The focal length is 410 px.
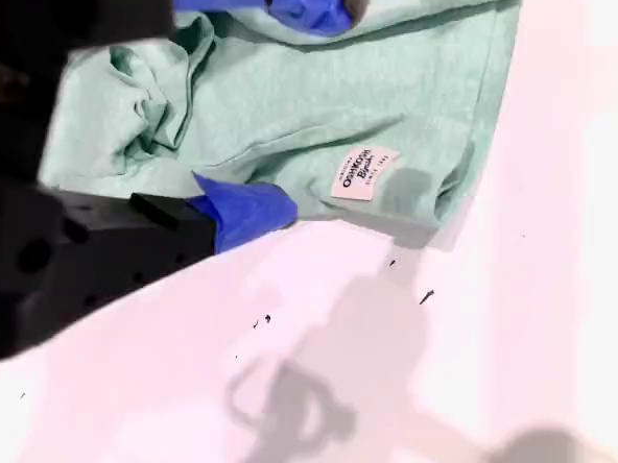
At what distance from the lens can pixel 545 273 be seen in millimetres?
111

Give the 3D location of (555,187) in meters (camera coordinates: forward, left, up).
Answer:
(0.110, -0.067, 0.012)

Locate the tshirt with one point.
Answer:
[289,95]

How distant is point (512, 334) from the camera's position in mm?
117

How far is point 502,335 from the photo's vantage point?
119 mm

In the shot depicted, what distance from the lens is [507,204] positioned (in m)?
0.12

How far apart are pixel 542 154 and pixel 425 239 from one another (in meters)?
0.04

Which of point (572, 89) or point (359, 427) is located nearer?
point (572, 89)

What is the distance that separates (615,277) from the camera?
0.10 m

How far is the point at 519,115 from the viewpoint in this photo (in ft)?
0.38

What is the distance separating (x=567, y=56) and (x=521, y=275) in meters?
0.06

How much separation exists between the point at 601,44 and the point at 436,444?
0.407 ft

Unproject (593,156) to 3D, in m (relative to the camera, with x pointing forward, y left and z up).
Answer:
(0.105, -0.074, 0.019)

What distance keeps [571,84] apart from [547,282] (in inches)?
2.09

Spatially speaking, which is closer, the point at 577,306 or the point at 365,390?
the point at 577,306

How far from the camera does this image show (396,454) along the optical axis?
0.14m

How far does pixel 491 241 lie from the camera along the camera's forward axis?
121 millimetres
